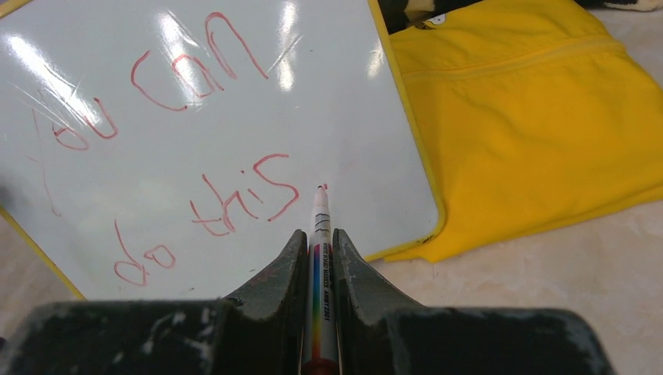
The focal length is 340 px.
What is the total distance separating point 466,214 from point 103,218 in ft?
0.99

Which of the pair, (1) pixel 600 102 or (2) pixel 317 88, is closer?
(2) pixel 317 88

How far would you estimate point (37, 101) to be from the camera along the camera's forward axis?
246 millimetres

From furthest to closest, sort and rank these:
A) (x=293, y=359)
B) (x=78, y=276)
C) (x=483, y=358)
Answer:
(x=78, y=276)
(x=293, y=359)
(x=483, y=358)

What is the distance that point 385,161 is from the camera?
256mm

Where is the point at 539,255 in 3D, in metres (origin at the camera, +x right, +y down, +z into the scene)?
(0.169, 0.053, 0.273)

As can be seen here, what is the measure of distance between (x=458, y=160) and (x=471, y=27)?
0.535 ft

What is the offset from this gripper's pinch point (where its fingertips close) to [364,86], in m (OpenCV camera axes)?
(0.027, -0.092, 0.085)

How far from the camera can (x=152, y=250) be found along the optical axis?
297 millimetres

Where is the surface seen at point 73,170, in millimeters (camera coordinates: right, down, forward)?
(-208, -15, 268)

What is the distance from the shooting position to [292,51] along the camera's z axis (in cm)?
22.6

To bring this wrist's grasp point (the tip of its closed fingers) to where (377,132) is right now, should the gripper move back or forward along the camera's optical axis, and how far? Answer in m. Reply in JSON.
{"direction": "forward", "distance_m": 0.098}

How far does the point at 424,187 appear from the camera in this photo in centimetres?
26.4

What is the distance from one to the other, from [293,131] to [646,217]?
280 mm

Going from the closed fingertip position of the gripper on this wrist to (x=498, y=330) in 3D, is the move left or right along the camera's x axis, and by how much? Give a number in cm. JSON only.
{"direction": "right", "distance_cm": 2.0}

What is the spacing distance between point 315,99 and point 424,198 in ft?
0.38

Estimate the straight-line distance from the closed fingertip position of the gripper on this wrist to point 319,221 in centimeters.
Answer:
1.4

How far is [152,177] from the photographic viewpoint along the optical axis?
26.8cm

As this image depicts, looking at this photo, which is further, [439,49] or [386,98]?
[439,49]

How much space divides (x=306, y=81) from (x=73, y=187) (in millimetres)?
211

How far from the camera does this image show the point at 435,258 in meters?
0.28

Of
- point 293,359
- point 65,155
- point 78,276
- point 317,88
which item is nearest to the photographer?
point 293,359

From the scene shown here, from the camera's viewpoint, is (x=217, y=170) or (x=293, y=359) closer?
(x=293, y=359)

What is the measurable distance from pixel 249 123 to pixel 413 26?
0.25m

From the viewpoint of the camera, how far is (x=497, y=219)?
10.45 inches

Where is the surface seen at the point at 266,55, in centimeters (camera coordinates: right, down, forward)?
(-4.4, -9.0, 22.7)

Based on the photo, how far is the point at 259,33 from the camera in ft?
0.73
